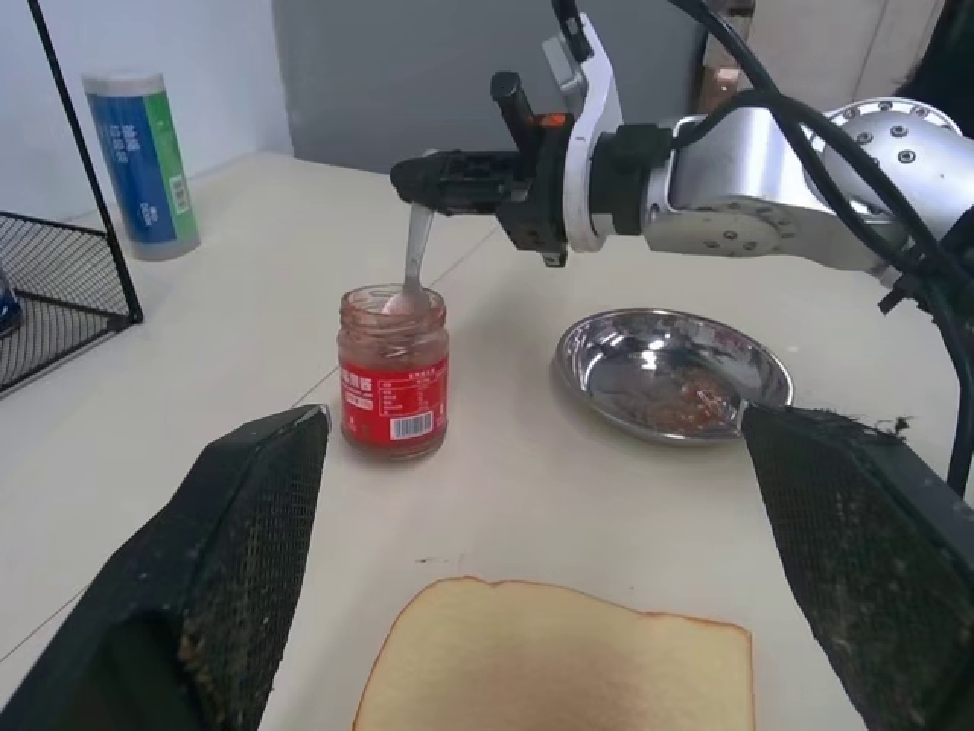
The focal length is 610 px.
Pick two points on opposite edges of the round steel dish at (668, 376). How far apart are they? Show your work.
Physical span ~ 13.4 cm
Opposite edges: (556, 359), (791, 395)
Span in pixels = sqrt((791 - 556)**2 + (395 - 359)**2) = 238 px
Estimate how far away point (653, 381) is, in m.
0.38
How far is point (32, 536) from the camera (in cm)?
27.2
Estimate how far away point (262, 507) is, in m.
0.07
